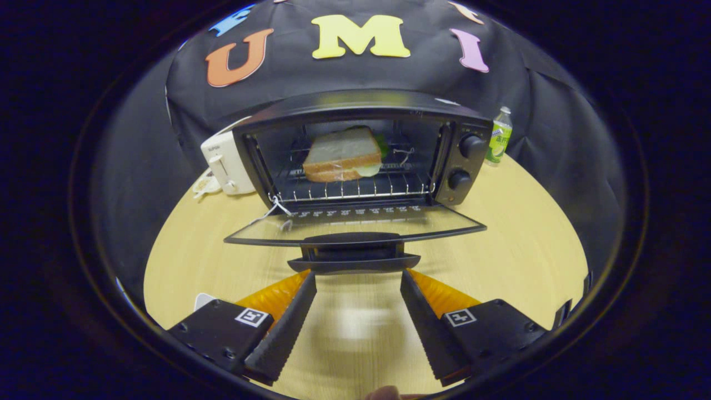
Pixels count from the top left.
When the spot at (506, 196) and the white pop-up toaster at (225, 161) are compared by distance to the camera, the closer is the white pop-up toaster at (225, 161).
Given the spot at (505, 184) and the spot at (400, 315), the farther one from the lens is the spot at (505, 184).
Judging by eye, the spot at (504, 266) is 184 millimeters from the camera.
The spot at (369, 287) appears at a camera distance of 193 millimeters.
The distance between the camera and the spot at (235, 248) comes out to 233 millimeters.
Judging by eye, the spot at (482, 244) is 222 millimeters from the camera.
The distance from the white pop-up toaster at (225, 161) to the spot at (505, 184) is 614 millimeters.
